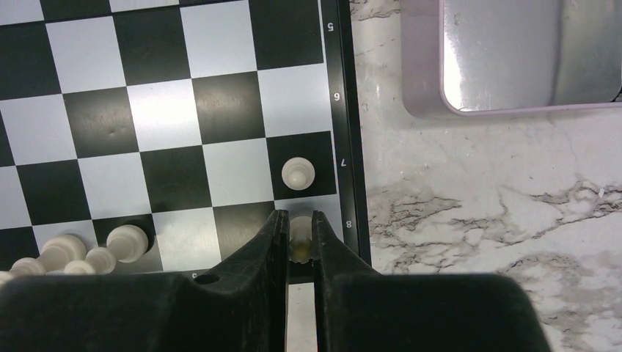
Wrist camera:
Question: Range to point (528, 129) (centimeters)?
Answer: About 17.0 cm.

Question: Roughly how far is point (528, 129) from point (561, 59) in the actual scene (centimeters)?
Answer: About 3.8 cm.

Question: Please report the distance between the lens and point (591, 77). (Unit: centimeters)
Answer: About 16.3 cm.

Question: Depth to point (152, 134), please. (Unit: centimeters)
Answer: About 15.5 cm.

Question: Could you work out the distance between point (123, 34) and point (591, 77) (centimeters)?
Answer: About 23.4 cm.

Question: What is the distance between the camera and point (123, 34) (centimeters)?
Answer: About 14.7 cm.

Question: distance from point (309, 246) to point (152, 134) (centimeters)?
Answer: About 9.4 cm.

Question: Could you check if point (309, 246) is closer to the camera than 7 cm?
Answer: Nope.

